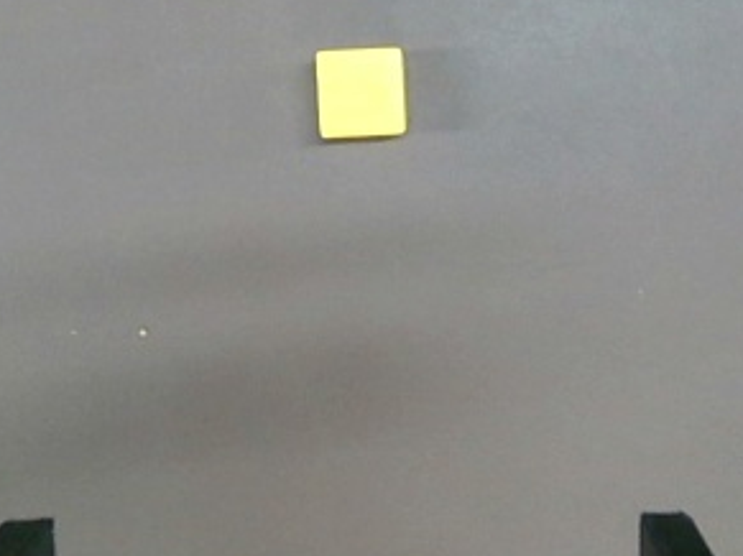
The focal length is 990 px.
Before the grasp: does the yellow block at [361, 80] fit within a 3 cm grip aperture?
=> no
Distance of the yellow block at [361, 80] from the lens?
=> 568 mm
